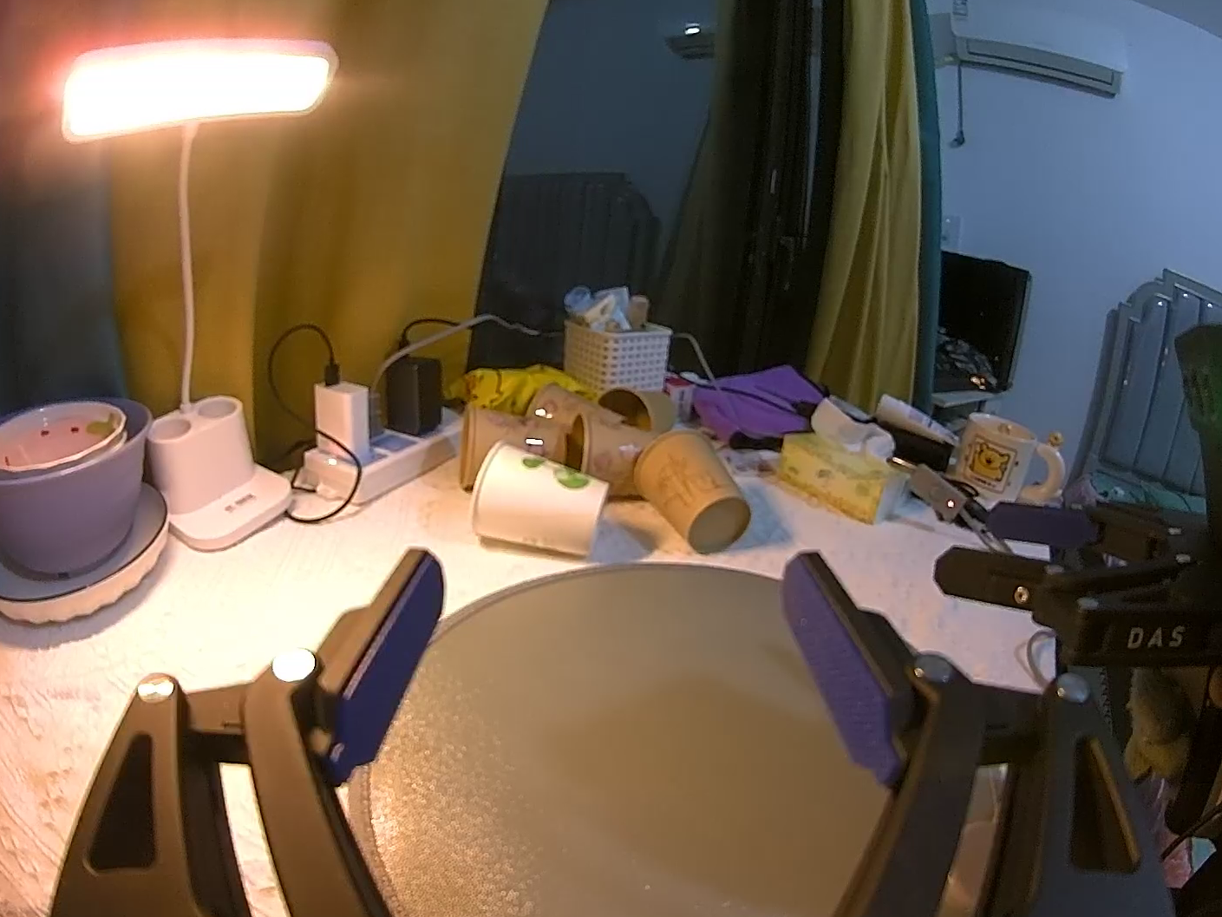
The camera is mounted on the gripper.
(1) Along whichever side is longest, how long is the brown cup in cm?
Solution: Approximately 10.2 cm
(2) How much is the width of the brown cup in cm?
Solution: Approximately 6.1 cm
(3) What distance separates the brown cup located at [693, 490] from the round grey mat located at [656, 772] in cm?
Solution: Approximately 21.0 cm
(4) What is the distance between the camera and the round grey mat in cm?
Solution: Approximately 19.2 cm
